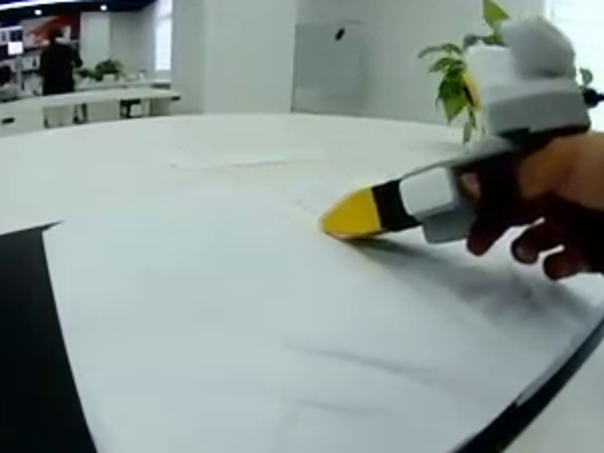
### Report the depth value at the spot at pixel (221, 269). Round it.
24cm

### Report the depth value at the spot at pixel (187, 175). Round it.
46cm

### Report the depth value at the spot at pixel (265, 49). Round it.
287cm

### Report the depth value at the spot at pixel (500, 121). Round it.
21cm

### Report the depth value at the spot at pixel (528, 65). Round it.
21cm

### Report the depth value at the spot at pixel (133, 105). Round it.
444cm

